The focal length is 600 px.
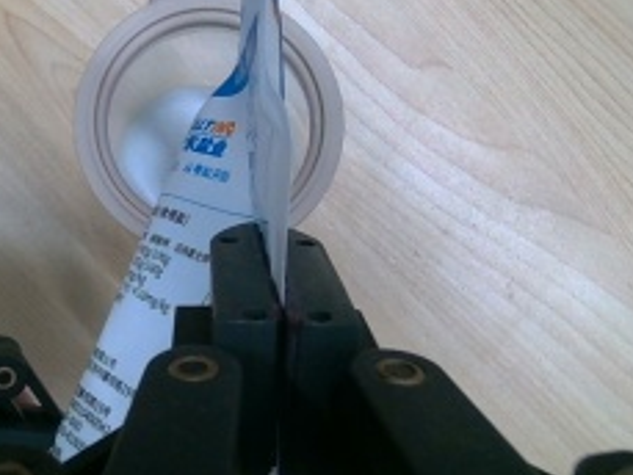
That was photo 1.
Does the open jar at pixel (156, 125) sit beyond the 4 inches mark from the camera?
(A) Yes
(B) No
A
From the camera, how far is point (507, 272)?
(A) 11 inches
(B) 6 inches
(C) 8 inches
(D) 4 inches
A
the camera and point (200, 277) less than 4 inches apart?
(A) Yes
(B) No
B
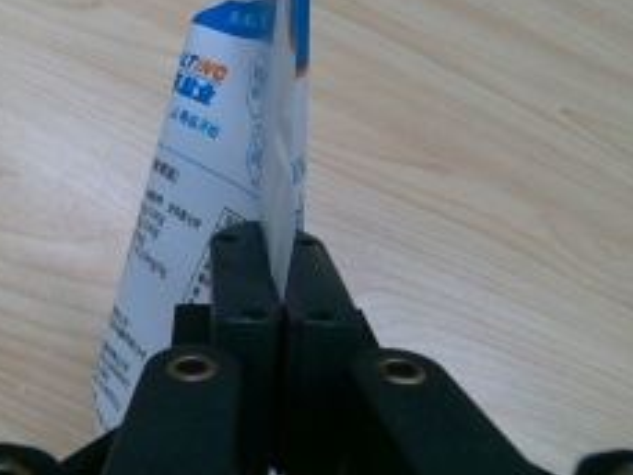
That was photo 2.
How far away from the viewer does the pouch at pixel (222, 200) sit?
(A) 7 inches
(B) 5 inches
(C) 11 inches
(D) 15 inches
B
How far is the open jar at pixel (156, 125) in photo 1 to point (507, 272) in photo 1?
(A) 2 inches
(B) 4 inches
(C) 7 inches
C
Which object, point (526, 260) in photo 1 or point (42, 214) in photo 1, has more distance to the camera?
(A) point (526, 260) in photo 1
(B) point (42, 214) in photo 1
A
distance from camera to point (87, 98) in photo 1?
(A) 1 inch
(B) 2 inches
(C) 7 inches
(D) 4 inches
C
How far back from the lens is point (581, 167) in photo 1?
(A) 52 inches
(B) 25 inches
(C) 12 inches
C
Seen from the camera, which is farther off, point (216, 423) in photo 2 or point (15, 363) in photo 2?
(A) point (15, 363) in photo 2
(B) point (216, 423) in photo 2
A
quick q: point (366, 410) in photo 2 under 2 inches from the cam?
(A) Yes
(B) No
B
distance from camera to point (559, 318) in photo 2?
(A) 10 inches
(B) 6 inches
A
